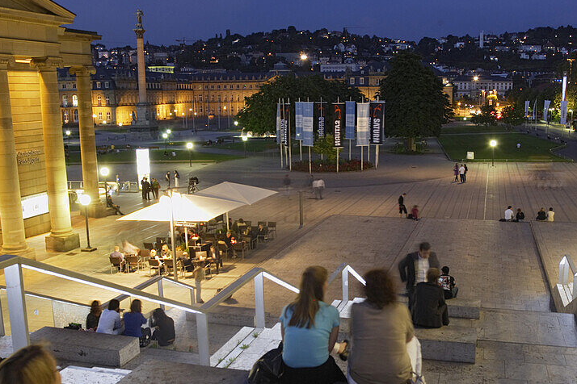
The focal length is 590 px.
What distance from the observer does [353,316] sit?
4.28 meters

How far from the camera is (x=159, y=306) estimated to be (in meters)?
9.97

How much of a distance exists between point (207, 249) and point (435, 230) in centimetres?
920

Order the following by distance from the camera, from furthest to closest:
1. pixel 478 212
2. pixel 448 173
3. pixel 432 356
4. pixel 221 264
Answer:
pixel 448 173
pixel 478 212
pixel 221 264
pixel 432 356

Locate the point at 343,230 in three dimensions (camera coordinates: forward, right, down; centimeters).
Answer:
(2280, 214, 150)

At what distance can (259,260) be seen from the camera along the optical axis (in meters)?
18.7

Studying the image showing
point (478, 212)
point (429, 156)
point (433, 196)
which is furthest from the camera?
point (429, 156)

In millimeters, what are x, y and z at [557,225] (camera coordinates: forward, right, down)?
(22636, 10646, 1323)

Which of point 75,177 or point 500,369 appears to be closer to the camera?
point 500,369

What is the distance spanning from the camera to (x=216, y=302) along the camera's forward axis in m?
6.56

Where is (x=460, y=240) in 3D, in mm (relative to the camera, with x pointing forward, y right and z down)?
(20585, 6130, 1741)

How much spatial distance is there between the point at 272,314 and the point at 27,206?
1372cm

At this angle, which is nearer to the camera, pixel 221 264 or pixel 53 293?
pixel 53 293

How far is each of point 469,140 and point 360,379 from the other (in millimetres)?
72977

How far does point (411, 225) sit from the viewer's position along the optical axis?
23537 mm

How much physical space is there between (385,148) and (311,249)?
4882 cm

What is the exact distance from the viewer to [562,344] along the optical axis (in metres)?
9.37

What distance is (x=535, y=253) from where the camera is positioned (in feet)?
61.1

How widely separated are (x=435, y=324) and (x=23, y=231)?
654 inches

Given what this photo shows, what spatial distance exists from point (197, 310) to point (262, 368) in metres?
2.30

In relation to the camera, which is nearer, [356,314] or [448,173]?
[356,314]

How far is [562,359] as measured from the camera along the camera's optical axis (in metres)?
7.34

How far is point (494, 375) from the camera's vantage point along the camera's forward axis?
7.05m
